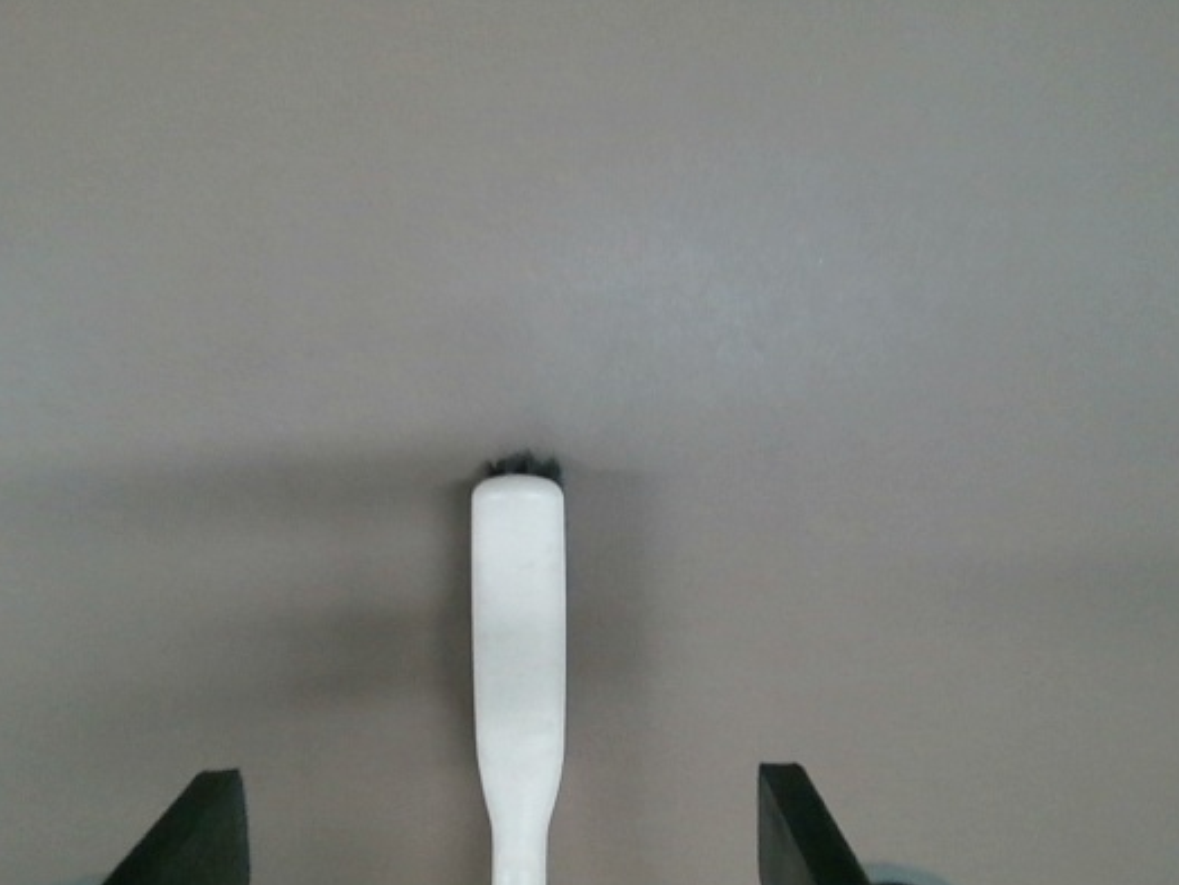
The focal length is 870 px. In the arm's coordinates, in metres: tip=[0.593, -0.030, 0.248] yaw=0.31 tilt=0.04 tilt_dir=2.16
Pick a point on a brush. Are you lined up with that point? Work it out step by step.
Brush: at (517, 504)
Where the gripper would land: (535, 566)
Gap right in the picture: about -0.008 m
Gap up in the picture: about 0.027 m
Picture right, in the arm's axes = (cos(yaw), sin(yaw)) = (cos(0.31), sin(0.31)) = (0.952, 0.305)
Picture up, in the arm's axes = (-sin(yaw), cos(yaw)) = (-0.305, 0.952)
Move = gap right * picture right + gap up * picture up = -0.008 * (0.952, 0.305) + 0.027 * (-0.305, 0.952) = (-0.016, 0.023) m
Goal = tip + move = (0.593, -0.030) + (-0.016, 0.023) = (0.577, -0.007) m
Distance to move = sqrt((-0.016)^2 + 0.023^2) = 0.028 m
Lined up (within 0.02 m)? 0.028 >= 0.02, so no
